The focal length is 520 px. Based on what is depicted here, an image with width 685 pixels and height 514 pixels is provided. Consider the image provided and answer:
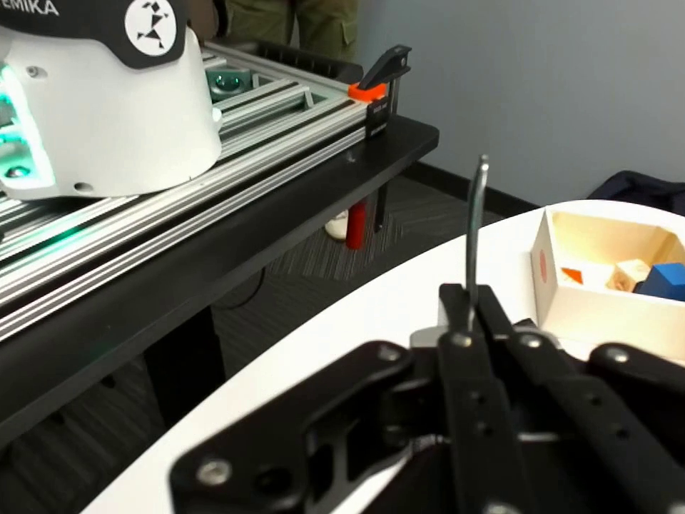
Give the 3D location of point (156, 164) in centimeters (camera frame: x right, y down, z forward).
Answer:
(-13.2, -6.6, 37.9)

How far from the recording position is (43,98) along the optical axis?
13.42 inches

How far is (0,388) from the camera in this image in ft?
0.96

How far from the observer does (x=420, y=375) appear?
0.398 ft

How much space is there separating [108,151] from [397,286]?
0.928 ft

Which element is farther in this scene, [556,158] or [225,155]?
[556,158]

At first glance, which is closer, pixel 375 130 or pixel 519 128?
pixel 375 130

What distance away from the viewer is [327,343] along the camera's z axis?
17.92 inches

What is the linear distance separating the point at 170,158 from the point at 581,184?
1681mm

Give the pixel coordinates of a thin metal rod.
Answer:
(476, 221)

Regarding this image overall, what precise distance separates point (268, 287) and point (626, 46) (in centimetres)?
127.9

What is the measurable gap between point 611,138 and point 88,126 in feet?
5.45

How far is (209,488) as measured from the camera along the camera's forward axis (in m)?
0.08

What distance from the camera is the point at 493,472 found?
0.07 metres

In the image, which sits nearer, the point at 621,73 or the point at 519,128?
the point at 621,73

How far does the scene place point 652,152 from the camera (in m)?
1.57

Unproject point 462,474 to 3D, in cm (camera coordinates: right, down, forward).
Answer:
(1.7, 3.2, 7.5)

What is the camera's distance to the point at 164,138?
14.77 inches
